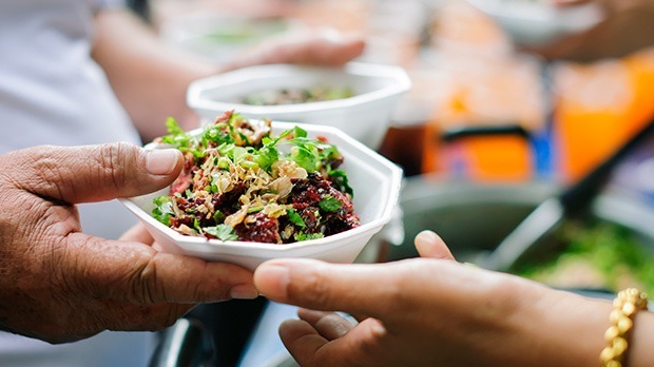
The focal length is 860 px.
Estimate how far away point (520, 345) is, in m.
0.41
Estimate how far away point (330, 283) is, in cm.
40.5
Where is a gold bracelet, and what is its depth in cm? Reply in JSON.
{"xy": [615, 363], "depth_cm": 40.1}
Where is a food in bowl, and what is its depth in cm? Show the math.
Pixel: (256, 185)
Endpoints: (178, 178), (351, 193)
Apparent span = sqrt((351 - 178)^2 + (193 - 178)^2) = 174 px
Real span: about 9.3 cm
Distance = focal length * real span / apparent span = 860 * 9.3 / 174 = 46.0 cm
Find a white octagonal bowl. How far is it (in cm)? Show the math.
Pixel: (331, 248)
Endpoints: (156, 242), (401, 185)
Apparent span = sqrt((401 - 156)^2 + (242 - 185)^2) = 252 px
Real span: about 13.0 cm
Distance = focal length * real span / apparent span = 860 * 13.0 / 252 = 44.4 cm
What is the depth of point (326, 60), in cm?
66.9
